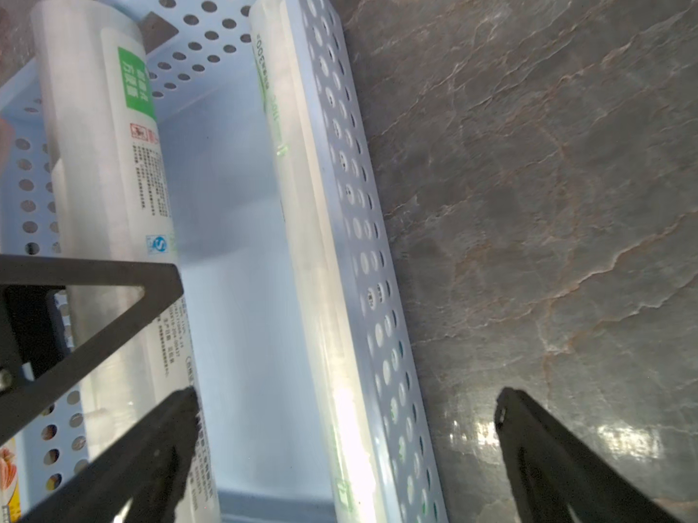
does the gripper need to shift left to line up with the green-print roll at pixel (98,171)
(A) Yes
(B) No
A
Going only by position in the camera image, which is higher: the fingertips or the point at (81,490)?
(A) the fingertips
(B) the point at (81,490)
A
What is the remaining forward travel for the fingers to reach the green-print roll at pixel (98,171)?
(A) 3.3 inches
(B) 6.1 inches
A
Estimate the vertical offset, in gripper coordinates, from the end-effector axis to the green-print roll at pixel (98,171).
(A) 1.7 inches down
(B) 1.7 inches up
B
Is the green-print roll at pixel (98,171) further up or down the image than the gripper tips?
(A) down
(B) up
B
